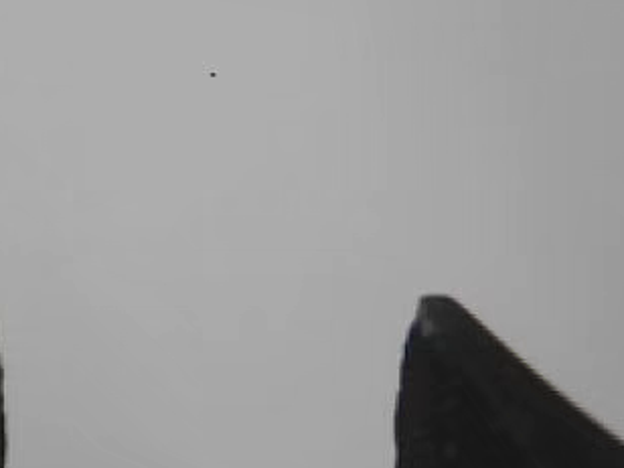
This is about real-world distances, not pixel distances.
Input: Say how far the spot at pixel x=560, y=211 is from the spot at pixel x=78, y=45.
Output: 210 millimeters.
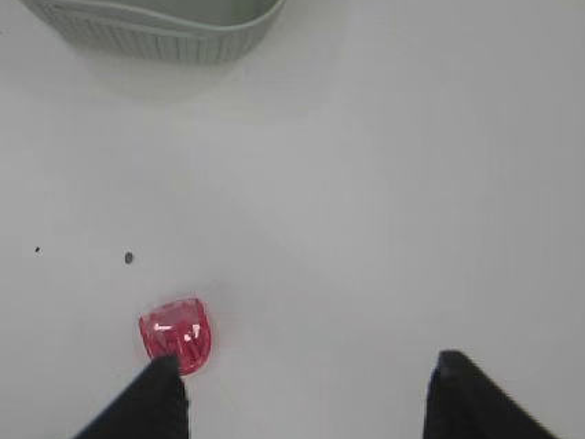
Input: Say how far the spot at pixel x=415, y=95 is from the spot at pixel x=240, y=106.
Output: 111 millimeters.
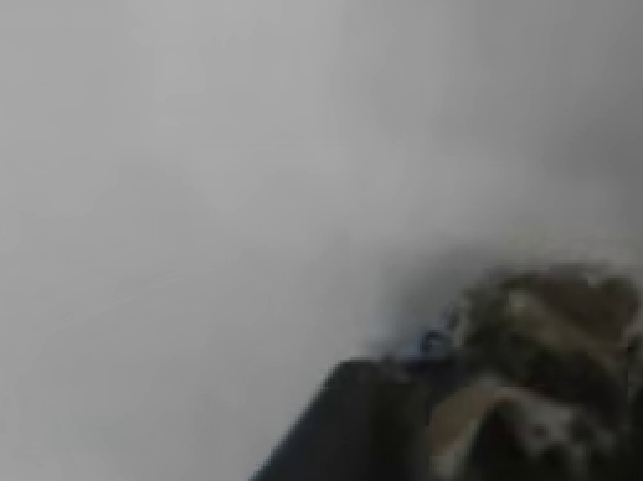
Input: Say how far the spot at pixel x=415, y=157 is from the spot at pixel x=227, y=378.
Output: 33 millimeters.
